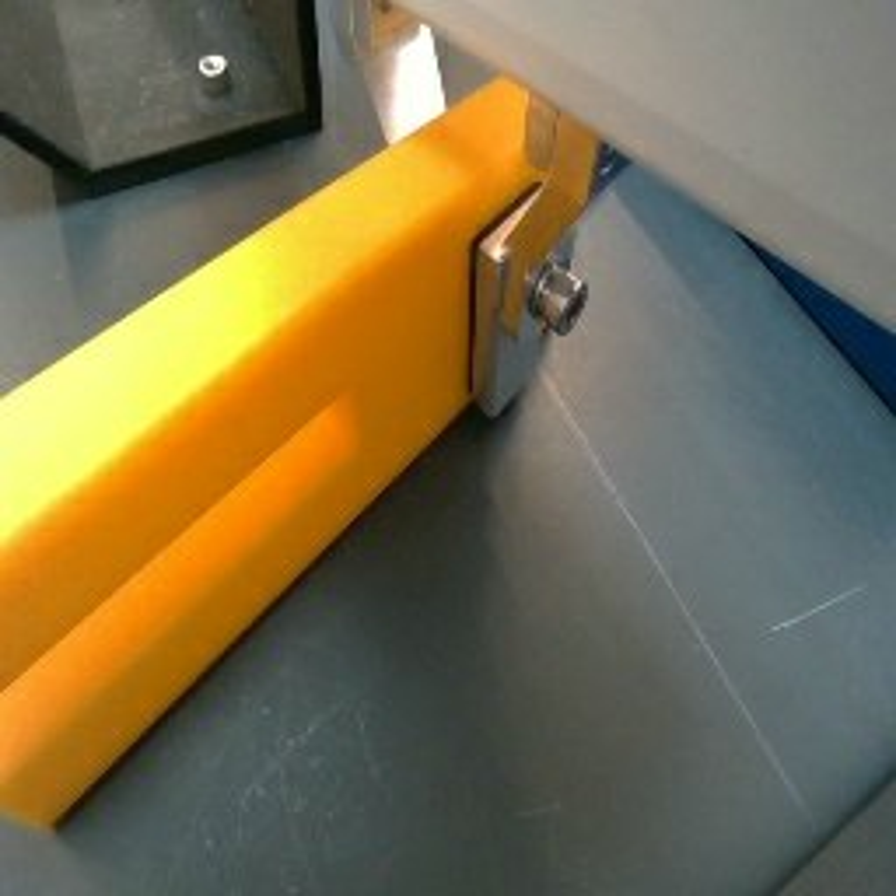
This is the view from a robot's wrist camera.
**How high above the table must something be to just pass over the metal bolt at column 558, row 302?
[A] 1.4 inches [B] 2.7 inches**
A

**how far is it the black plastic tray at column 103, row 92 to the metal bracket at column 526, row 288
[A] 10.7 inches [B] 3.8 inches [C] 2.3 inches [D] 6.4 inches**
D

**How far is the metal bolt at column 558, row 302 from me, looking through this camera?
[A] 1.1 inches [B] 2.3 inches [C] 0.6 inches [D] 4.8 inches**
D

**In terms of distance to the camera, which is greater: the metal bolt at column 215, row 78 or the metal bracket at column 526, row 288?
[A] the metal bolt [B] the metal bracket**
A

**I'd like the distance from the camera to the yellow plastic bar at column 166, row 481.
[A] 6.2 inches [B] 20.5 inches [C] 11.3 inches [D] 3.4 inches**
D

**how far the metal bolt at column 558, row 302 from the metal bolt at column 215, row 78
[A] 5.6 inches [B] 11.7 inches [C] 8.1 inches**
A

